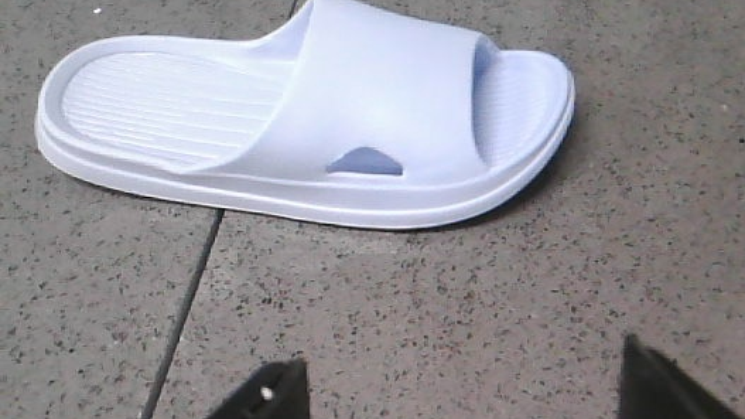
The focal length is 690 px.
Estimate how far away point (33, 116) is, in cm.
34.3
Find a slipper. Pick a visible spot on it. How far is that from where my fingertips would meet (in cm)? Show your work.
Where the fingertips would meet: at (465, 408), depth ≈ 11.7 cm
Slipper: at (362, 116), depth ≈ 28.1 cm
Ahead = object depth - fingertip depth = 28.1 - 11.7 = 16.4 cm
Right of the fingertips ≈ -3.7 cm
Down from the fingertips ≈ -7.2 cm
Straight-line distance = √(ahead² + right² + down²) = √(16.4² + (-3.7)² + (-7.2)²) = 18.3 cm
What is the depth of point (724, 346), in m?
0.26
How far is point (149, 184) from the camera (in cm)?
30.0
